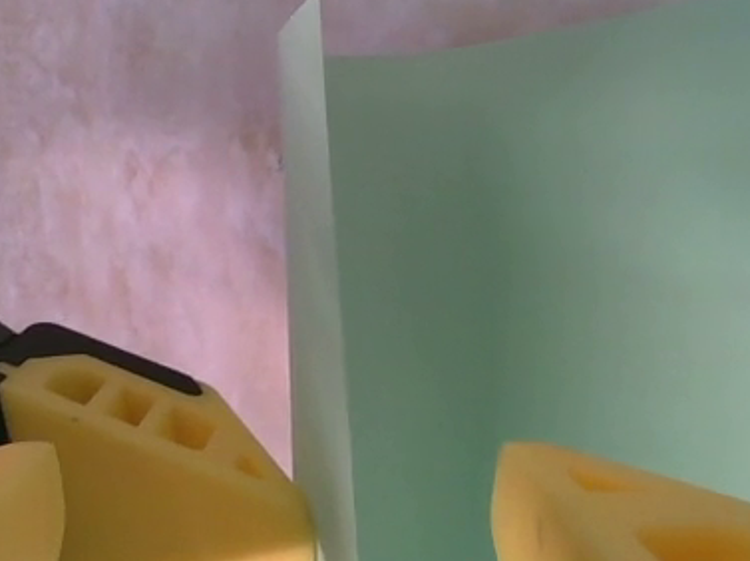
### Give the along-axis distance from the fingertip plane to the light green paper near (621, 239). Use centimeters. Use a full sentence.
In the gripper's forward direction, the gap from the tips to the light green paper near (621, 239) measures 5.8 cm.

### do i go right to grab the light green paper near (621, 239)?
yes

